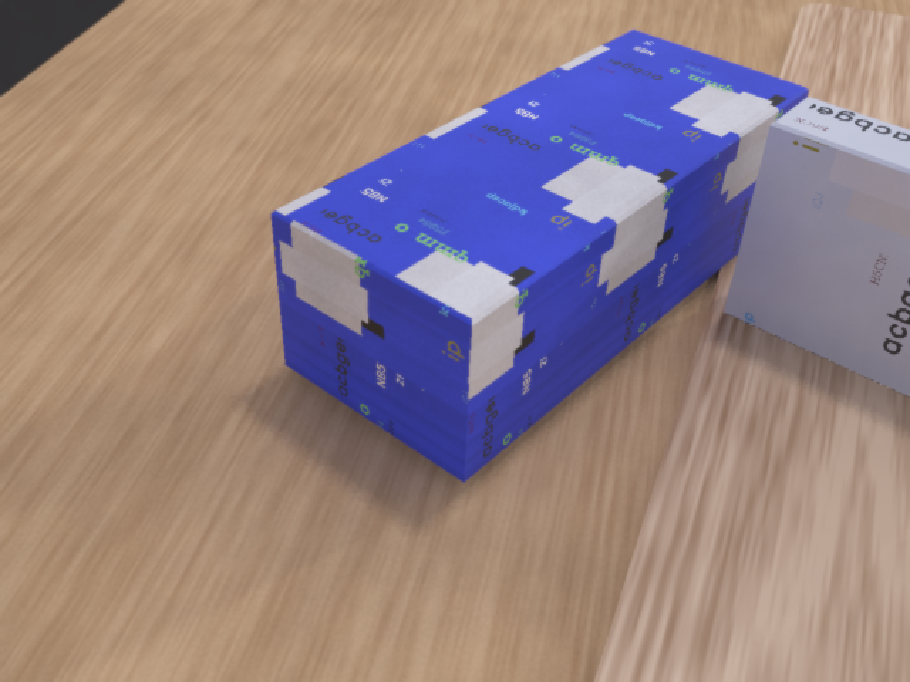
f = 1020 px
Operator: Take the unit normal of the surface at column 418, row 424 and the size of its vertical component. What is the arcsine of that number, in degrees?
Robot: 0
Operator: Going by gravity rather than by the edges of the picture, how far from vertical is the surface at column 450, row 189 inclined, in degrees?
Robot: 90
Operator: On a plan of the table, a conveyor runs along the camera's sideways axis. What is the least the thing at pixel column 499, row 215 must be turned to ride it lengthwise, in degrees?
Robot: 49
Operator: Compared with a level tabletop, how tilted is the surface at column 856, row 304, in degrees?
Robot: 90
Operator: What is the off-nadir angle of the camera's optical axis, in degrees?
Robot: 51
